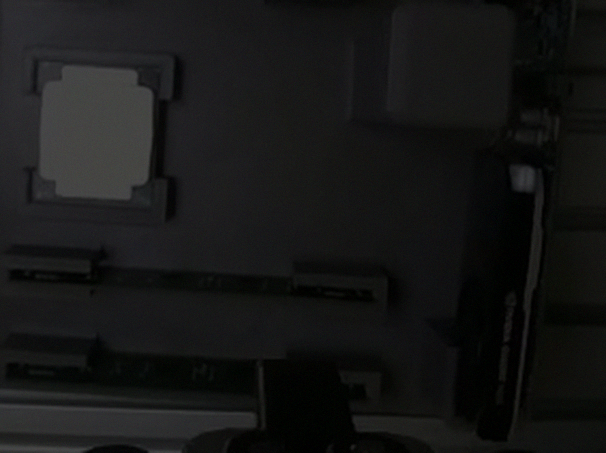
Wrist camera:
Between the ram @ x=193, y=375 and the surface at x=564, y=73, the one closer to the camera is the surface at x=564, y=73.
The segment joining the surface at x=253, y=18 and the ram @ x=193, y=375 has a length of 14.1 centimetres.
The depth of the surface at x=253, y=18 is 32.1 centimetres.
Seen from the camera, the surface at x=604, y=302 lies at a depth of 35.7 centimetres.
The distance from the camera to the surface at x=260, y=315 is 33.7 centimetres.
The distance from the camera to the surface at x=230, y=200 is 33.0 centimetres.
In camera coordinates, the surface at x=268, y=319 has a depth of 33.8 centimetres.
